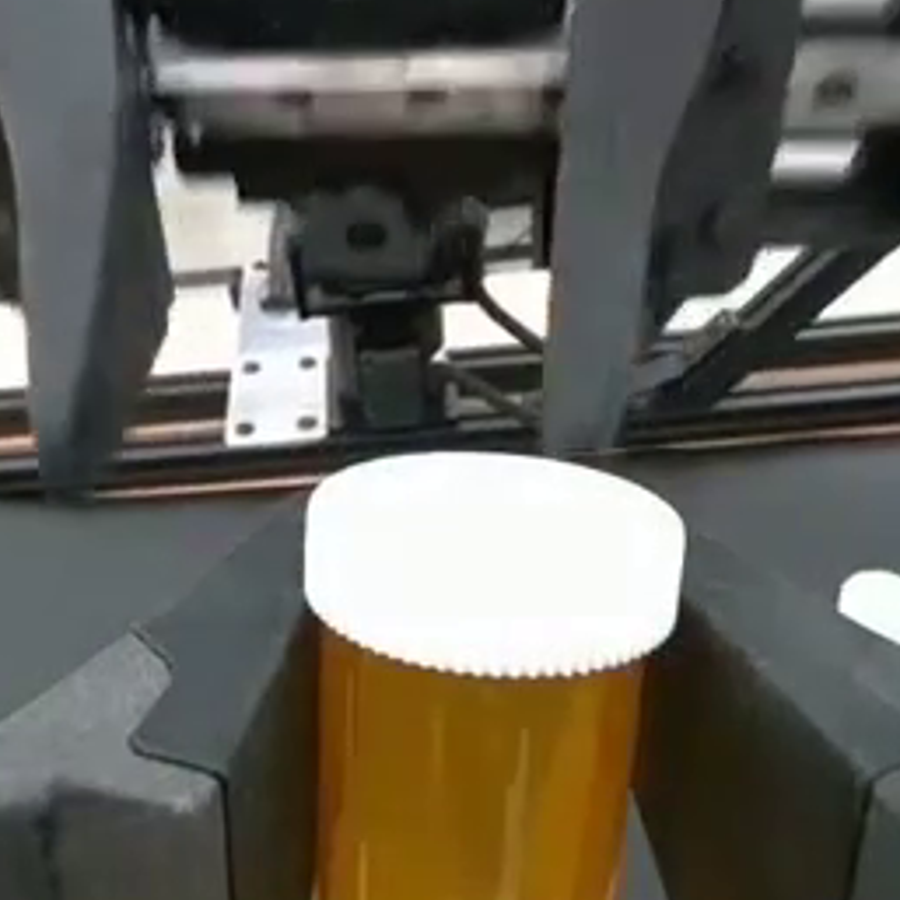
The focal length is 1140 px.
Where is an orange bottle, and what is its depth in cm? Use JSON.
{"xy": [492, 719], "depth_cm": 7.1}
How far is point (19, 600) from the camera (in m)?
0.50
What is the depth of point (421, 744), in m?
0.07
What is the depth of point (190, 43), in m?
0.17
